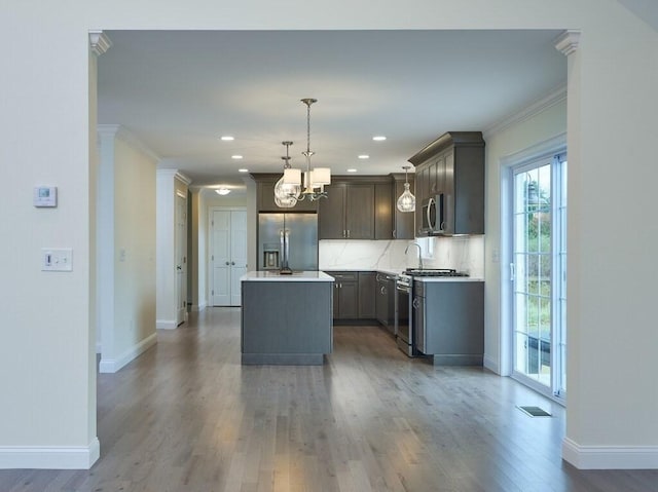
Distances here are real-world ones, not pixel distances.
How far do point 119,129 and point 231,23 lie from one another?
3.03m

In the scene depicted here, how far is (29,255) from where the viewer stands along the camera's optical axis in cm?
311

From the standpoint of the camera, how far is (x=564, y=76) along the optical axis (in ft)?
13.2

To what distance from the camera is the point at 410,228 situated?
926 cm

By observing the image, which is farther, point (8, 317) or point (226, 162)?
point (226, 162)

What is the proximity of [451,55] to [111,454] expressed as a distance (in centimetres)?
313

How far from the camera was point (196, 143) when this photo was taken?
259 inches

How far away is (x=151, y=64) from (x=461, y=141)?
3.33 meters

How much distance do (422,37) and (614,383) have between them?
86.4 inches

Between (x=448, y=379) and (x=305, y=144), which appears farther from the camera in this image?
(x=305, y=144)

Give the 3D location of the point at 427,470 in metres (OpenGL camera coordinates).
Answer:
(0.53, -1.21, -3.11)

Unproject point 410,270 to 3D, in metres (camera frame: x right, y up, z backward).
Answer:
(0.99, -0.30, -7.04)

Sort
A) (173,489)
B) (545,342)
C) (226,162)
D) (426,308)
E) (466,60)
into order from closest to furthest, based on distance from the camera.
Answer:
(173,489)
(466,60)
(545,342)
(426,308)
(226,162)

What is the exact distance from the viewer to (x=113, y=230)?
18.8ft

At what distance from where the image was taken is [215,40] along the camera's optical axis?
10.9 ft

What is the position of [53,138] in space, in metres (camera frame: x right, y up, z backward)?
(-1.47, 0.58, -3.10)

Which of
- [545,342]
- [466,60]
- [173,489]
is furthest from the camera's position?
[545,342]

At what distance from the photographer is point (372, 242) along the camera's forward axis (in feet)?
31.9

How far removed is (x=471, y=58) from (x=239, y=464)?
2.79m

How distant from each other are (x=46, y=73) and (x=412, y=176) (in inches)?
261

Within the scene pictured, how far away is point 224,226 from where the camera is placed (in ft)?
40.8

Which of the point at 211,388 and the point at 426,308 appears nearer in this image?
the point at 211,388

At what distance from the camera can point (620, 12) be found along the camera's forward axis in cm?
317
